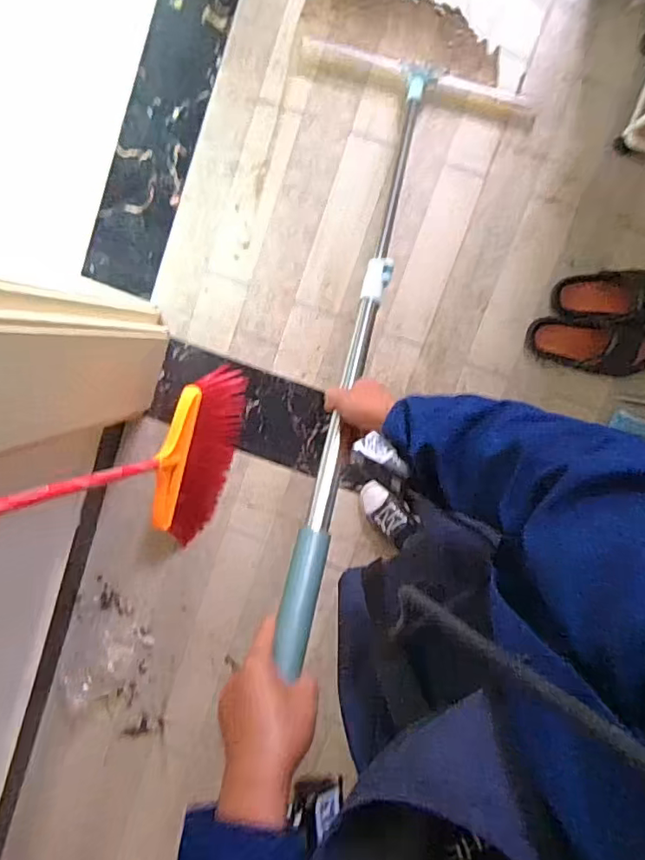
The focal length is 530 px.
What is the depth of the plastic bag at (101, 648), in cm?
125.3
